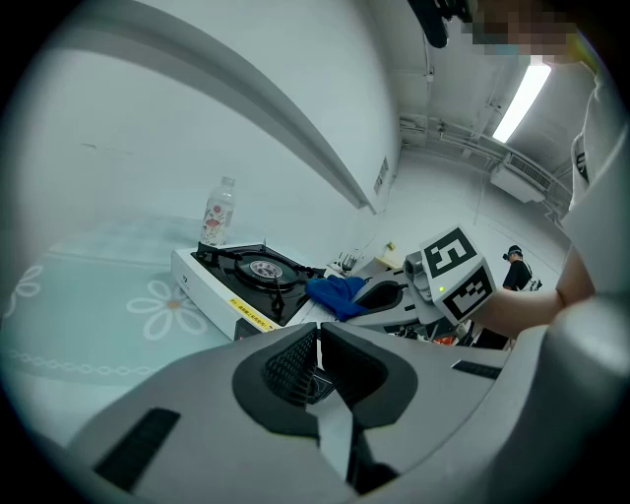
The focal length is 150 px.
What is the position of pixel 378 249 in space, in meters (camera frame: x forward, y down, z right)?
(2.796, -0.021, 1.225)

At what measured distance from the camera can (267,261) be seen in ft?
1.089

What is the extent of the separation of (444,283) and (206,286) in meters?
0.284

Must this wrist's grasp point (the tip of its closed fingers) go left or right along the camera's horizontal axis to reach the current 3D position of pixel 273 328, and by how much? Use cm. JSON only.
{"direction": "left", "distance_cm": 5.9}

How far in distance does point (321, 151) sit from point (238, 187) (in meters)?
0.718

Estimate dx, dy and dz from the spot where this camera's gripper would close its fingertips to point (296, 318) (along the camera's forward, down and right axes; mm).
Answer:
(81, 39, -34)

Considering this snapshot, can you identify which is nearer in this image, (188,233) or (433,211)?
(188,233)

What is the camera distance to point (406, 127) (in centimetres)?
190.4

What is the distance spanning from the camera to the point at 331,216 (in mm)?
1676

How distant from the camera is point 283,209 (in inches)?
42.29

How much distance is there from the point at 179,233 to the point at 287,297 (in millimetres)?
496

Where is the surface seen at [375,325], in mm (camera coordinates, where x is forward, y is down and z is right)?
(169, 95, 75)

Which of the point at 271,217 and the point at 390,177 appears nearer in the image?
the point at 271,217

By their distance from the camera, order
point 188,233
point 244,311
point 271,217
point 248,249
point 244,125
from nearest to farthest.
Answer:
point 244,311
point 248,249
point 188,233
point 244,125
point 271,217

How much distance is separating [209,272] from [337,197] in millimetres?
1586

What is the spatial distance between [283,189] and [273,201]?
112 mm

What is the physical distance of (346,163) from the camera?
3.852 feet

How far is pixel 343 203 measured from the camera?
1.761m

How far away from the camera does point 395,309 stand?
0.166 m

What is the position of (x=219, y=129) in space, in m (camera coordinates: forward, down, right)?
(0.502, -0.566, -0.452)

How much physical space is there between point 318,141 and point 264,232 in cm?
76.0

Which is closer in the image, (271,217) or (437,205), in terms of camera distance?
(271,217)

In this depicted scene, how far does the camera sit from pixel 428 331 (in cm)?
14.1

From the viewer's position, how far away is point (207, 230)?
0.364 meters

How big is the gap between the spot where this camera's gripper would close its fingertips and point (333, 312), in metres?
0.131

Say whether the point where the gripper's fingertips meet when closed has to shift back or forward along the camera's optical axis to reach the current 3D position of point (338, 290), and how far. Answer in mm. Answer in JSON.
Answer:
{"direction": "forward", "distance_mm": 106}

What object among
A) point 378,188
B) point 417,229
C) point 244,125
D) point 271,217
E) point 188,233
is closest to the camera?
point 188,233
